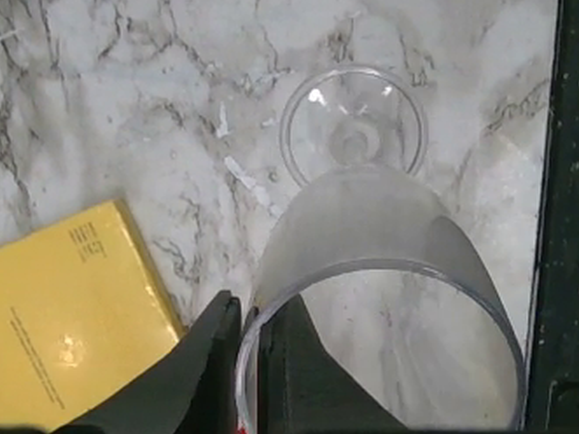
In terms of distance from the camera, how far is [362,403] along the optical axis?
0.279 feet

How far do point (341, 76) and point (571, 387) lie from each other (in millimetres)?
221

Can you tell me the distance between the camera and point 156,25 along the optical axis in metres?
0.375

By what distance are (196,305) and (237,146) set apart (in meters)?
0.098

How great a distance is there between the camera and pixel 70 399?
0.411 metres

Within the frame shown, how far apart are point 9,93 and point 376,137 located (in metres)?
0.210

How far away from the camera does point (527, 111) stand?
14.36 inches

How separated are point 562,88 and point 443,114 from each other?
0.063 m

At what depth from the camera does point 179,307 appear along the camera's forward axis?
0.408m

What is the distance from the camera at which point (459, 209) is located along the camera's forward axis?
380mm

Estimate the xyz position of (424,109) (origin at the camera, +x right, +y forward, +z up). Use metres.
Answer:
(0.072, 0.370, 0.058)

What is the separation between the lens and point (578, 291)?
0.381 metres

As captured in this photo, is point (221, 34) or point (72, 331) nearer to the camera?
point (221, 34)

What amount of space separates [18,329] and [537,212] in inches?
12.07

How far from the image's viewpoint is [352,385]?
9.3 cm

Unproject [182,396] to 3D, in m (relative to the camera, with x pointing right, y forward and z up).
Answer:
(-0.014, 0.088, -0.023)

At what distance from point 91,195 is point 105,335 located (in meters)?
0.082

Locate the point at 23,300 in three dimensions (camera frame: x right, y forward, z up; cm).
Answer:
(-15.6, 40.1, -4.9)

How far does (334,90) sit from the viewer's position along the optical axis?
1.222 ft

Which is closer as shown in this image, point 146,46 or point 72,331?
point 146,46

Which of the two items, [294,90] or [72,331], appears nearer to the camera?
[294,90]
